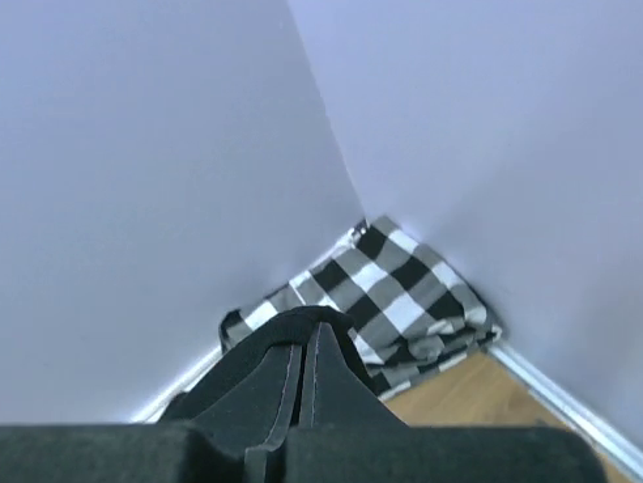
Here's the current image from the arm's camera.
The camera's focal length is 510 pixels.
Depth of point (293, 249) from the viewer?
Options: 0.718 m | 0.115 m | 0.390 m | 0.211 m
0.718 m

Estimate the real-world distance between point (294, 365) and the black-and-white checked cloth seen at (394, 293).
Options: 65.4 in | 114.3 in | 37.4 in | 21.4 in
21.4 in

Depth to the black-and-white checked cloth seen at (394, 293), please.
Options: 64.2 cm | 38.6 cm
64.2 cm

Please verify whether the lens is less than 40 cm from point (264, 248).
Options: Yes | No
No

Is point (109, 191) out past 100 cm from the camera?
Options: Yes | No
No

